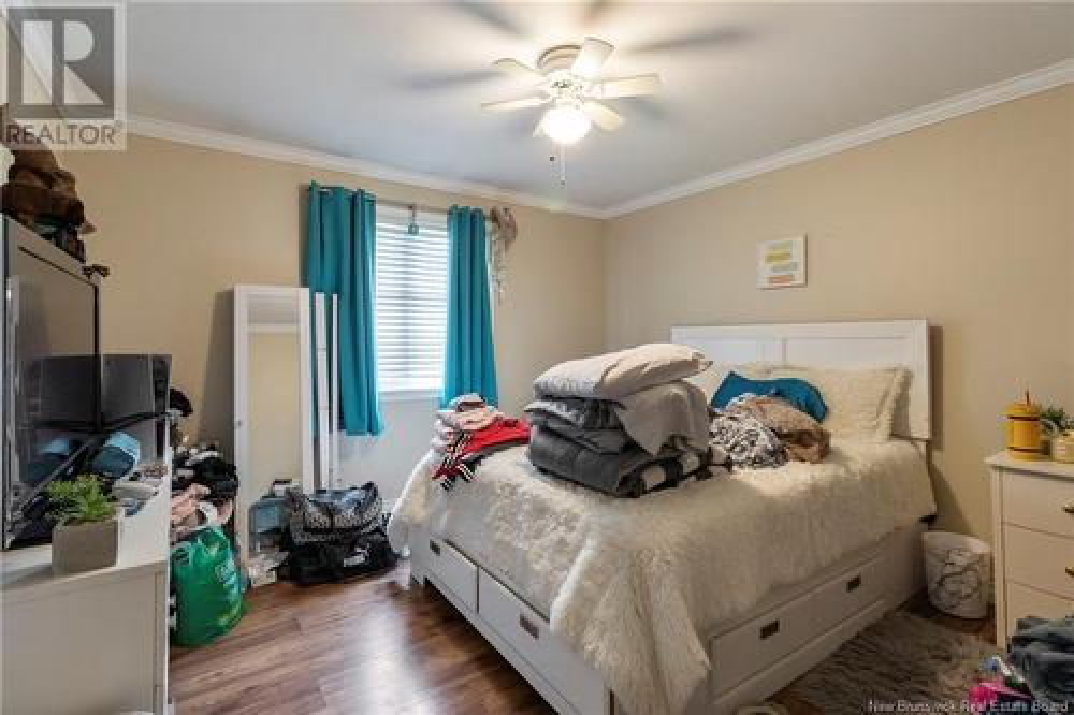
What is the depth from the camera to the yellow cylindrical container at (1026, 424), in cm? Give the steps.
Opposite edges: (1025, 391), (1028, 457)
True size across the view ≈ 27.2 cm
Size in the image = √((1028 − 1025)² + (457 − 391)²) = 66 px
Focal length ≈ 500 px
Depth = focal length × true size / size in the image = 500 × 27.2 / 66 = 206.1 cm
